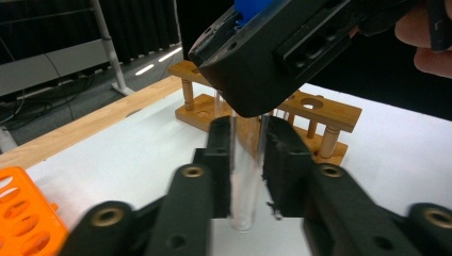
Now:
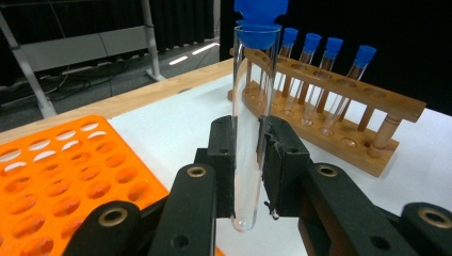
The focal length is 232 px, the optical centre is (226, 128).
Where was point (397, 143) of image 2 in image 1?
[345, 147]
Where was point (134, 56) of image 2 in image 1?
[97, 70]
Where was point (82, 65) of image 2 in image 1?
[40, 87]
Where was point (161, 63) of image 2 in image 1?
[126, 75]
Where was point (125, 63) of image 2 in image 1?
[88, 79]
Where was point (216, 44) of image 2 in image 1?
[182, 48]
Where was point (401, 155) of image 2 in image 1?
[351, 159]
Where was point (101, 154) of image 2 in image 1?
[10, 218]
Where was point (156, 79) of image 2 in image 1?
[123, 93]
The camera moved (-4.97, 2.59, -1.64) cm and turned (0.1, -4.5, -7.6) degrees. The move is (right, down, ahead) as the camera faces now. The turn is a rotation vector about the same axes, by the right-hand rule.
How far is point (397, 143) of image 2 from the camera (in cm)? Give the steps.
Match in image 1: (345, 147)
Lens distortion: small
Without the rotation = (345, 147) rotated by (-0.1, 4.5, 7.6) degrees = (365, 166)
Parallax in x = 365 - 397 = -32 px
Pixels from centre = 365 - 226 = 139 px
Depth = (focal length × move right - pixels from centre × move ahead) / parallax = (232 × (-4.97) - 139 × (-1.64)) / (-32) = (-1153.04 - (-227.96)) / (-32) = -925.08 / (-32) = 28.9 cm
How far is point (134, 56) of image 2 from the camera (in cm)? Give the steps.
Match in image 1: (97, 70)
Lens distortion: small
Without the rotation = (97, 70) rotated by (-0.1, 4.5, 7.6) degrees = (128, 58)
Parallax in x = 128 - 134 = -6 px, too small to triangulate
Depth ≈ 208.5 cm
